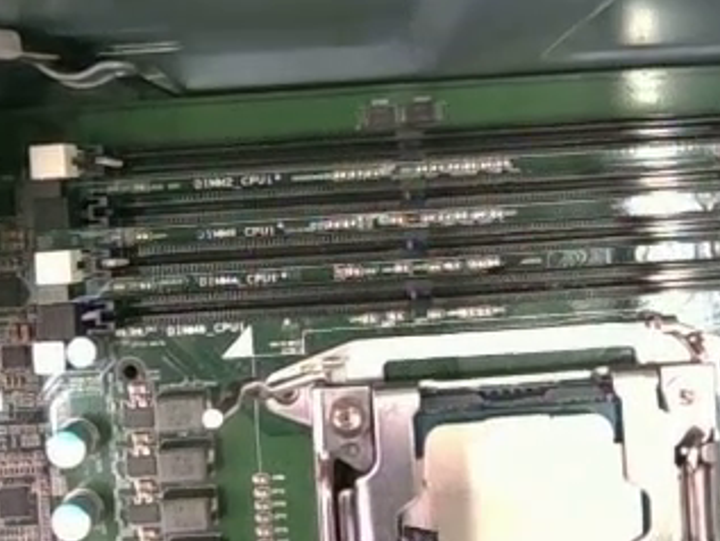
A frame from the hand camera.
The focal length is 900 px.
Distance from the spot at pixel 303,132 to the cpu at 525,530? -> 9.3 cm
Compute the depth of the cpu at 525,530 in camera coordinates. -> 18.6 cm
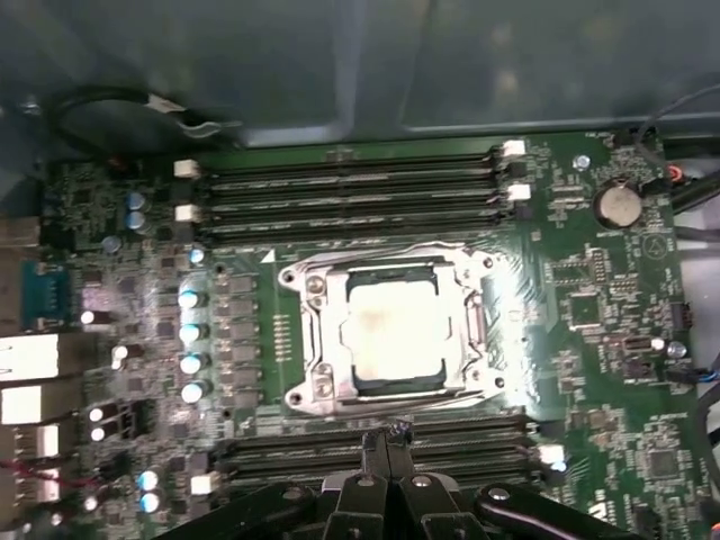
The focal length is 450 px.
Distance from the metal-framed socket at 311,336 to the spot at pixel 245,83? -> 10.9 cm
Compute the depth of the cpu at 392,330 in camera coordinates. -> 20.2 cm
